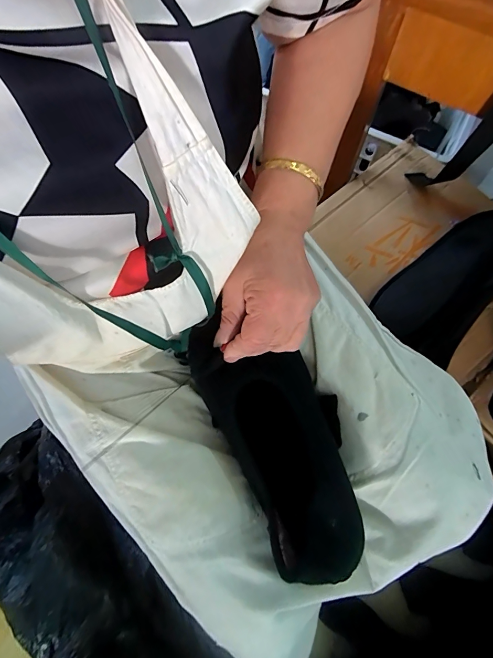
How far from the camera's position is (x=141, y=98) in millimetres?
162

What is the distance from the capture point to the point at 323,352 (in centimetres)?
35.1

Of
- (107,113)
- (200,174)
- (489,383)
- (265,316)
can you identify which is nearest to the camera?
(107,113)

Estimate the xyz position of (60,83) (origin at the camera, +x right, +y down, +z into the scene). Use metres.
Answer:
(-0.085, -0.112, 0.163)

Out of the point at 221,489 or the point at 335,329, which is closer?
the point at 221,489

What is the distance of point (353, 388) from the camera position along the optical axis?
1.101ft

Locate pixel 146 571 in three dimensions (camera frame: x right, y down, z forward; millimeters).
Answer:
(-123, 297, 438)

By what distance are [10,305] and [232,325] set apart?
0.516 feet

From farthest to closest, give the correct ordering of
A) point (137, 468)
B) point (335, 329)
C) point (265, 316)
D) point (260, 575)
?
point (335, 329)
point (137, 468)
point (260, 575)
point (265, 316)

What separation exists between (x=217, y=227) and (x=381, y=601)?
2.505 ft

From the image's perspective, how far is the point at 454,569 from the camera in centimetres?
66.4

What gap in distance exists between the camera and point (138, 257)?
0.261 metres

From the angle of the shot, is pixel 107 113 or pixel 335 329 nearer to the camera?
pixel 107 113

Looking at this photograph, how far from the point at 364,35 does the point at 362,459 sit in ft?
1.178

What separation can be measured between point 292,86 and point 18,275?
0.247 meters

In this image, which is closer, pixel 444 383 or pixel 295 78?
pixel 295 78

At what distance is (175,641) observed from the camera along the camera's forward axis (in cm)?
38.9

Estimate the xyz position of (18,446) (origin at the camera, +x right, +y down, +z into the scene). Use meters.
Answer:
(-0.410, 0.210, 0.639)

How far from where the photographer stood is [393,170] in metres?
0.617

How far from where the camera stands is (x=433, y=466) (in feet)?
1.040

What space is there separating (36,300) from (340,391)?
0.849 ft

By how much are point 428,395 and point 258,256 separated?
0.737 feet

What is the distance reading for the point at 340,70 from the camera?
11.22 inches
